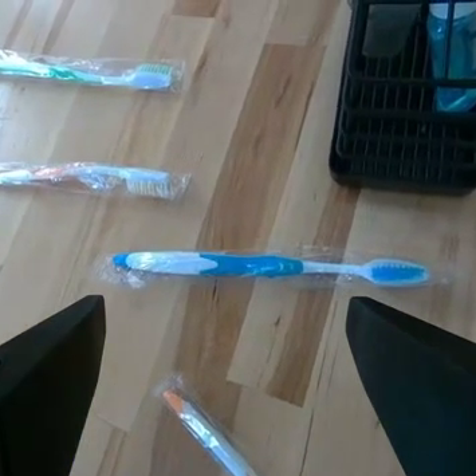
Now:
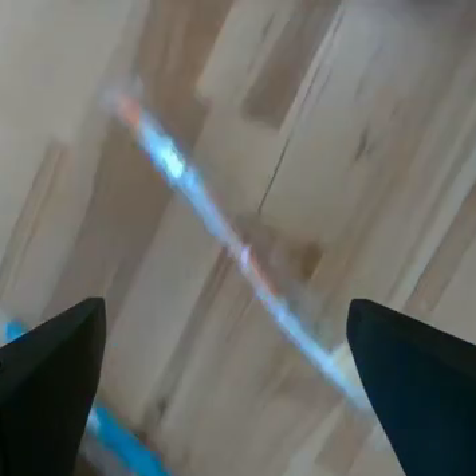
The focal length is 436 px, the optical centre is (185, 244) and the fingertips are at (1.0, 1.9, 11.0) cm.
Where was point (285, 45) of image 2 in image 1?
[293, 337]
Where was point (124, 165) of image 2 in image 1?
[176, 449]
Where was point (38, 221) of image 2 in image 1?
out of view
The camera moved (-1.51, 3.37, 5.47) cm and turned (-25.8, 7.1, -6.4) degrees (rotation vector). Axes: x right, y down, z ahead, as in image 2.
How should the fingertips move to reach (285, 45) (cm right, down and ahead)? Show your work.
Match in image 1: (293, 337)
Lens distortion: small
With the camera's turn undone = (293, 337) rotated by (25.8, -7.1, 6.4) degrees = (237, 146)
Parallax in y = 146 - 45 = 101 px
Pixels from centre = 146 - 244 = -98 px
Depth = (focal length * move down - pixels from centre * move ahead) / parallax = (436 * 3.37 - (-98) * 5.47) / 101 = (1469.32 - (-536.06)) / 101 = 2005.38 / 101 = 19.9 cm
Right of the camera = (x - centre x) * depth / focal length = (285 - 185) * 19.9 / 436 = 4.6 cm
Down from the camera = (y - centre y) * depth / focal length = (45 - 244) * 19.9 / 436 = -9.1 cm
Offset = (right, down, depth) - fingertips = (4.6, -9.1, 19.9) - (1.0, 1.9, 11.0) = (3.6, -11.0, 8.9) cm
Is that point where the fingertips would close? no
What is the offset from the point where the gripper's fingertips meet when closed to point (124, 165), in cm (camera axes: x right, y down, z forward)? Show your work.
Match in image 1: (176, 449)
Lens distortion: small
With the camera's turn undone = (176, 449) rotated by (25.8, -7.1, 6.4) degrees = (114, 236)
Parallax in y = 236 - 165 = 71 px
Pixels from centre = 236 - 244 = -8 px
Depth = (focal length * move down - pixels from centre * move ahead) / parallax = (436 * 3.37 - (-8) * 5.47) / 71 = (1469.32 - (-43.76)) / 71 = 1513.08 / 71 = 21.3 cm
Right of the camera = (x - centre x) * depth / focal length = (124 - 185) * 21.3 / 436 = -3.0 cm
Down from the camera = (y - centre y) * depth / focal length = (165 - 244) * 21.3 / 436 = -3.9 cm
Offset = (right, down, depth) - fingertips = (-3.0, -3.9, 21.3) - (1.0, 1.9, 11.0) = (-4.0, -5.8, 10.3) cm
Is that point where the fingertips would close? no
